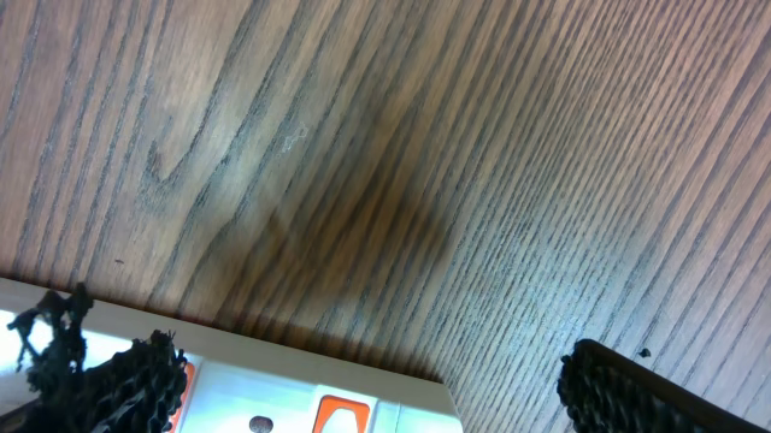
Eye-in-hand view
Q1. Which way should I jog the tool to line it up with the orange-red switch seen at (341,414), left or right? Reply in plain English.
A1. The orange-red switch seen at (341,414)? left.

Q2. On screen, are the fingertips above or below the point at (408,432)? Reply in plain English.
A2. The fingertips appear above the point at (408,432) in the picture.

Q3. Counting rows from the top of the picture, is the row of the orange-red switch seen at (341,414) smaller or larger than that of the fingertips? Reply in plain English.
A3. The row number is larger for the orange-red switch seen at (341,414).

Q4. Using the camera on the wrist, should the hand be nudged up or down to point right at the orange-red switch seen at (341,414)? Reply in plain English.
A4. That's a move down.

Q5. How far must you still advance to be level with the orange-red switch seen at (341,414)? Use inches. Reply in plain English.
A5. 0.4 inches ahead.

